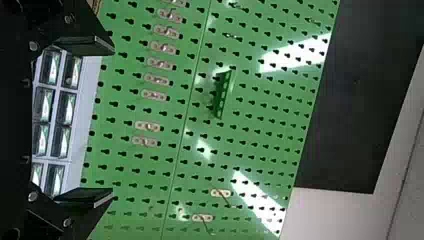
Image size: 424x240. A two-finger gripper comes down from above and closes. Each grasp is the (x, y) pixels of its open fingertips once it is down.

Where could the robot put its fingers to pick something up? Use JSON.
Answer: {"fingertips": [[213, 103], [232, 107]]}

